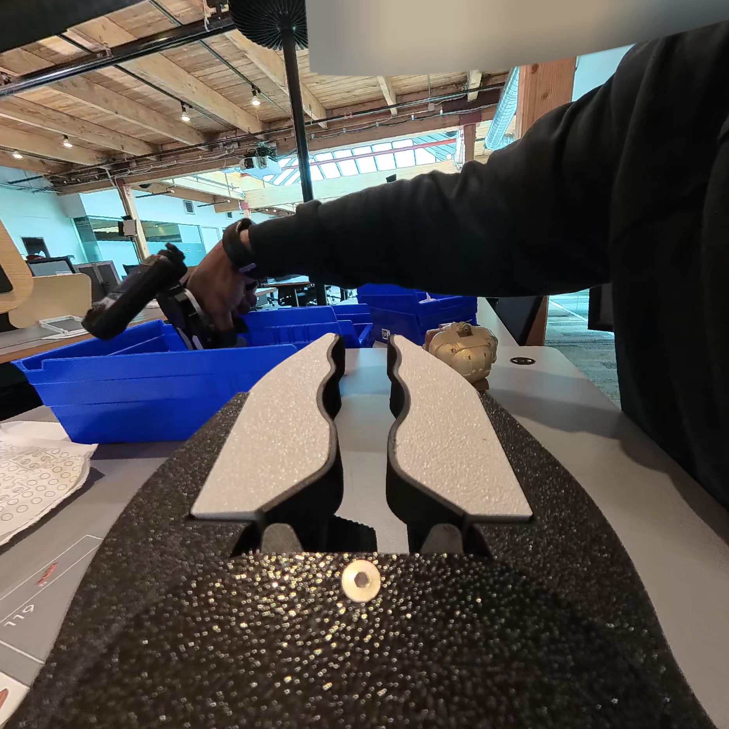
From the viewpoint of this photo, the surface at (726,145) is 17.2 cm away.
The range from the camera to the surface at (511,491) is 6.6 cm.
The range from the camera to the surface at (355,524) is 21.3 cm.
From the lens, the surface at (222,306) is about 40.1 cm away.
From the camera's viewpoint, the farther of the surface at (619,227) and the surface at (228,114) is the surface at (228,114).
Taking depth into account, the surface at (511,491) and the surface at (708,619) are 17.8 cm apart.
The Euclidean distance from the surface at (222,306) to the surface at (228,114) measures 619.6 cm.
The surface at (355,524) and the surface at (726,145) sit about 30.9 cm from each other.
